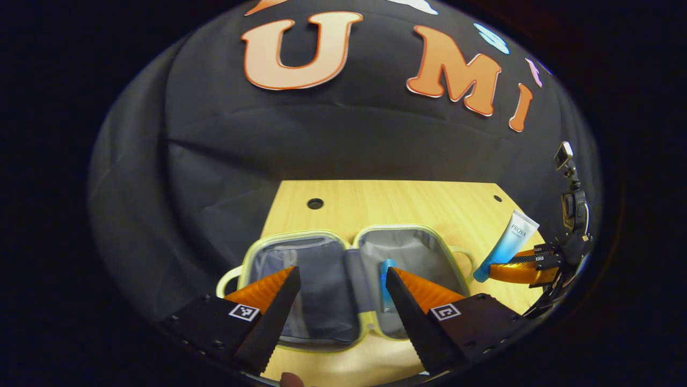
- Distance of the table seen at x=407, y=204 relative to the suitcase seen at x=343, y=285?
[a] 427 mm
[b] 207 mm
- a
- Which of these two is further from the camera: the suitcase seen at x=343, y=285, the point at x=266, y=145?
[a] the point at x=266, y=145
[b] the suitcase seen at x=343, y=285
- a
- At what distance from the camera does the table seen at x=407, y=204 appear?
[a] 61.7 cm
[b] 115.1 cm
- a
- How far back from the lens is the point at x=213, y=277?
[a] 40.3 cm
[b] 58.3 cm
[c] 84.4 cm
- b
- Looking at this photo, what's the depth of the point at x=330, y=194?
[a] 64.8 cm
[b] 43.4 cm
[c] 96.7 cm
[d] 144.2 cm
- a
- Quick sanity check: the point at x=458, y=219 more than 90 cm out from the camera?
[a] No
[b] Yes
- a
